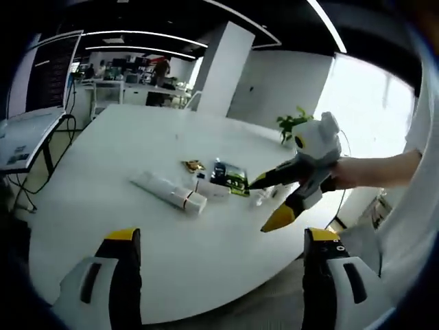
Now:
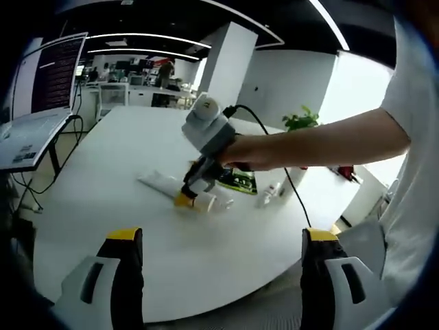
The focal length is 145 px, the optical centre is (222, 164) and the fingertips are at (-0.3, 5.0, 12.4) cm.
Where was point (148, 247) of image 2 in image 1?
[146, 248]
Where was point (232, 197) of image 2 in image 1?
[224, 199]
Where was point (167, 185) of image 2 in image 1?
[159, 187]
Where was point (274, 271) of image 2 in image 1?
[269, 272]
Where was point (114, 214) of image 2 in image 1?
[109, 215]
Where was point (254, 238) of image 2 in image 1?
[247, 240]
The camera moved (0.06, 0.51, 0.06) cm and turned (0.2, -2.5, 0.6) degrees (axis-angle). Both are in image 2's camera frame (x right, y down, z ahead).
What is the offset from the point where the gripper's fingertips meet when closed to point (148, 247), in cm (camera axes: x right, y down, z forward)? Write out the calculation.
Same point in image 1: (146, 248)
Lens distortion: too large to triangulate
Estimated depth ≈ 18.7 cm
Right of the camera ≈ -12.1 cm
Down from the camera ≈ 13.6 cm
Offset = (right, down, depth) − fingertips = (-12.1, 13.6, 18.7) − (-0.3, 5.0, 12.4) = (-11.8, 8.6, 6.3) cm
Is that point where the fingertips would close? no
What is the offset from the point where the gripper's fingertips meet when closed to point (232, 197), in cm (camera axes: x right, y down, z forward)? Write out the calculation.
Same point in image 1: (224, 199)
Lens distortion: small
With the camera's turn undone = (224, 199) rotated by (-0.2, 2.5, -0.6) degrees = (231, 200)
Disparity in y = 200 − 197 = 3 px, too small to triangulate
Estimated depth ≈ 36.0 cm
Right of the camera = (x − centre x) × depth ÷ focal length = (232 − 222) × 36.0 ÷ 145 = 2.5 cm
Down from the camera = (y − centre y) × depth ÷ focal length = (197 − 164) × 36.0 ÷ 145 = 8.2 cm
Offset = (right, down, depth) − fingertips = (2.5, 8.2, 36.0) − (-0.3, 5.0, 12.4) = (2.8, 3.2, 23.6) cm
Is that point where the fingertips would close? no
